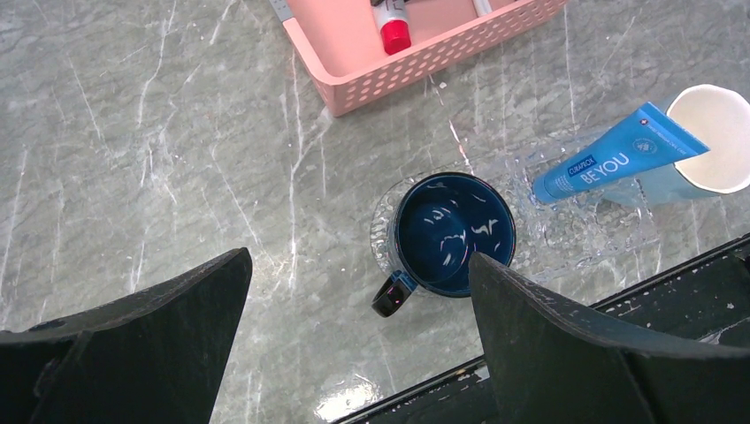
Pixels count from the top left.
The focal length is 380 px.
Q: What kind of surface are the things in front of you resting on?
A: They are on a grey, marble-patterned surface with white veins.
Q: How big is the sideways gap from the hand to the glossy dark blue mug at (451, 231), and which way? (Unit: inches) Reply in plain English.
A: The side offset from the fingertips to the glossy dark blue mug at (451, 231) works out to 2.9 inches to the right.
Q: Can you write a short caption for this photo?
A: A dark blue mug, a blue tube, a pale cup and a pink basket sit on a marbled surface.
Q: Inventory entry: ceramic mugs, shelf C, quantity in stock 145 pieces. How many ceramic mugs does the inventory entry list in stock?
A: 145 pieces
Q: How deep is the glossy dark blue mug at (451, 231) relative to the fingertips, in the gripper's pointing direction? (Unit: inches) Reply in plain English.
A: The glossy dark blue mug at (451, 231) lies ahead of the gripper tips, along the gripper axis, by 4.9 inches.
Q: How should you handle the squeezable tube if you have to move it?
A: Grip it gently so that its contents aren't squeezed out.
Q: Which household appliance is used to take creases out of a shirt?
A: An iron
